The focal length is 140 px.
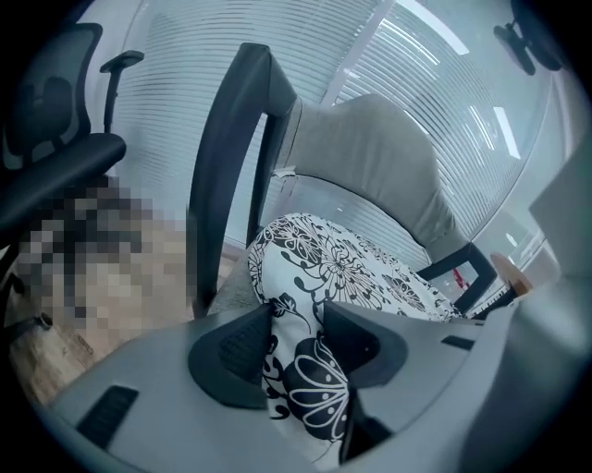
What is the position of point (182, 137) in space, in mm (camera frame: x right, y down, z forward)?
(-446, -386, 384)

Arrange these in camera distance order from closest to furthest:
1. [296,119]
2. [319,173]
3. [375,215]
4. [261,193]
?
[296,119]
[261,193]
[319,173]
[375,215]

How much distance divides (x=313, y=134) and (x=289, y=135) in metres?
0.06

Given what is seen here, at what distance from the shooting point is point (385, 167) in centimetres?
29.0

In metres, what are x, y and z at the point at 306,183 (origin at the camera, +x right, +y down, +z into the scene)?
(0.033, -0.179, 0.458)

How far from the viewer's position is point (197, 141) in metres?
0.41

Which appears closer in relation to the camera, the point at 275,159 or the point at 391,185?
the point at 275,159

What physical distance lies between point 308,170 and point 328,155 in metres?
0.05

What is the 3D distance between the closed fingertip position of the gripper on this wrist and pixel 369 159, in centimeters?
32.8

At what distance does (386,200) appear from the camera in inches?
13.15

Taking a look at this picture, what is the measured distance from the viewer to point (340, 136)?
227 millimetres

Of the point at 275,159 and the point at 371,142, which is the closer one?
the point at 275,159

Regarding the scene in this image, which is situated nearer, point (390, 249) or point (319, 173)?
point (319, 173)

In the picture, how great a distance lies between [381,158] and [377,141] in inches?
1.63

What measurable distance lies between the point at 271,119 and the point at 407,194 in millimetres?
370

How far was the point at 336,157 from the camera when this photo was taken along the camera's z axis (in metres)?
0.26

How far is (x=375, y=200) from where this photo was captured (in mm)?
340

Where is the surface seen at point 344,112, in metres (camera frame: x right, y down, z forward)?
(0.087, -0.227, 0.198)

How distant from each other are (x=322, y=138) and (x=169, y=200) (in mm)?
767

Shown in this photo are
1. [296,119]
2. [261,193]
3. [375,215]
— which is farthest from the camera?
[375,215]

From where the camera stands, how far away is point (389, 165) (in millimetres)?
286

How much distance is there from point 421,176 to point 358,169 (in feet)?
0.60

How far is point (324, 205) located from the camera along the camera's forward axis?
1.664 ft

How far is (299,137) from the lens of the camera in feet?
0.57

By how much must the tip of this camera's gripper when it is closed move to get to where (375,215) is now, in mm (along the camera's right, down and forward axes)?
(306, -135, 407)

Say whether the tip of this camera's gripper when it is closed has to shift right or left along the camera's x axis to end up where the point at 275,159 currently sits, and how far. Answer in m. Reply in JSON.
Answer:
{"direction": "left", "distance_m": 0.037}
